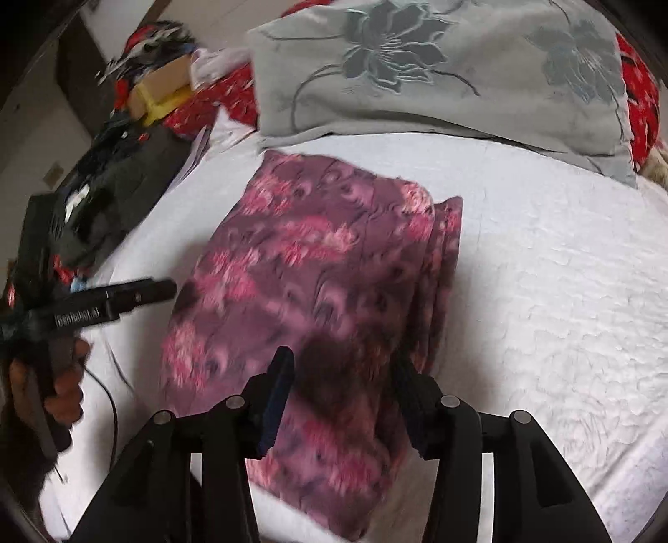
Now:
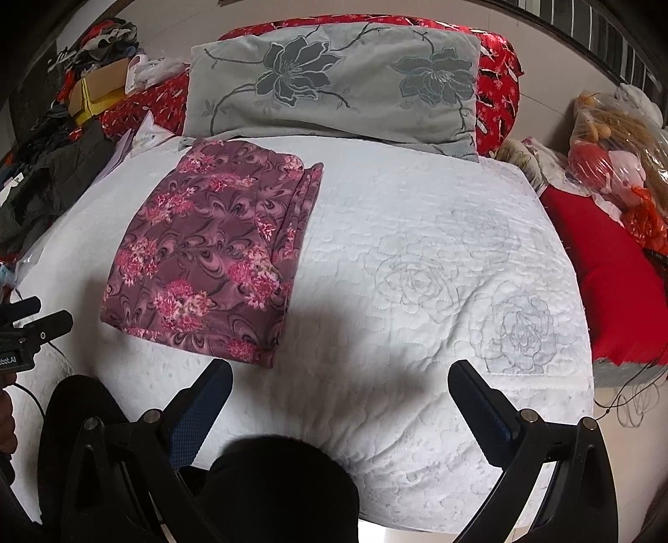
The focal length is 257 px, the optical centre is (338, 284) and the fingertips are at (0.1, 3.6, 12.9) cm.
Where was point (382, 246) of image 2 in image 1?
[544, 377]
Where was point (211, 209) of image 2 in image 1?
[284, 307]
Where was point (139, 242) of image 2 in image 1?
[185, 332]
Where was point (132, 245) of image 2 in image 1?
[178, 331]
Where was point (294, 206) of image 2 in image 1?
[424, 307]
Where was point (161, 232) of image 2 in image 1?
[211, 329]
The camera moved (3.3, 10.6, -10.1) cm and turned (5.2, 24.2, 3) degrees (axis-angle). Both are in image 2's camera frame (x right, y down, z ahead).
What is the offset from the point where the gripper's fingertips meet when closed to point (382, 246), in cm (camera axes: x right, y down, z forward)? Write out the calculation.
Match in image 1: (544, 377)
Lens distortion: too large to triangulate
Depth by eye ≈ 25.7 cm
Right of the camera = (x - centre x) × depth / focal length = (382 - 338) × 25.7 / 257 = 4.4 cm
Down from the camera = (y - centre y) × depth / focal length = (246 - 284) × 25.7 / 257 = -3.8 cm
From the fingertips = (right, down, depth) - fingertips = (4.4, -3.8, 25.7) - (0.1, 3.6, 12.9) = (4.3, -7.4, 12.8) cm
Would the fingertips close on that exact spot? no
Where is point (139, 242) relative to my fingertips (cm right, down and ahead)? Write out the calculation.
Match in image 1: (185, 332)
Lens distortion: too large to triangulate
Depth by eye ≈ 20.9 cm
Right of the camera ≈ -21.2 cm
Down from the camera ≈ -4.4 cm
From the fingertips = (right, down, depth) - fingertips = (-21.2, -4.4, 20.9) - (0.1, 3.6, 12.9) = (-21.3, -8.0, 8.0) cm
Would the fingertips close on that exact spot? no
